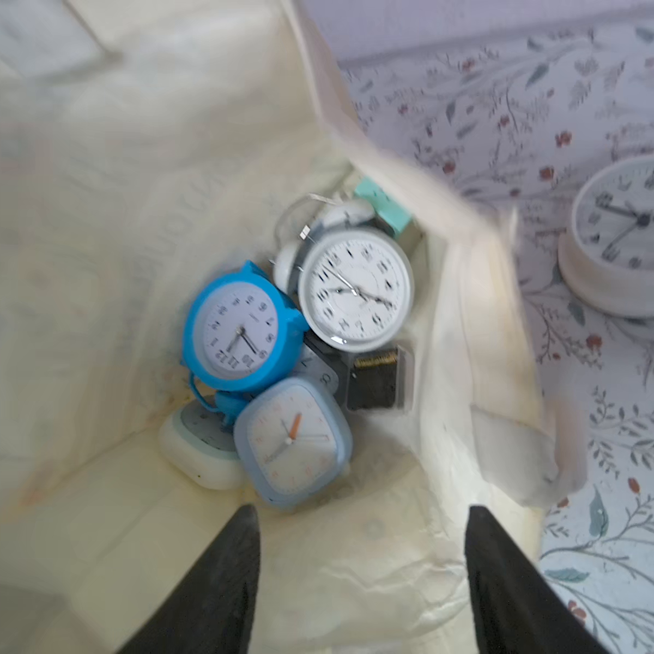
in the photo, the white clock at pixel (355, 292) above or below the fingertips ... above
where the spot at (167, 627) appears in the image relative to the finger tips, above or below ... below
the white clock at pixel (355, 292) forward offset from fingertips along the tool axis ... 16.5 cm
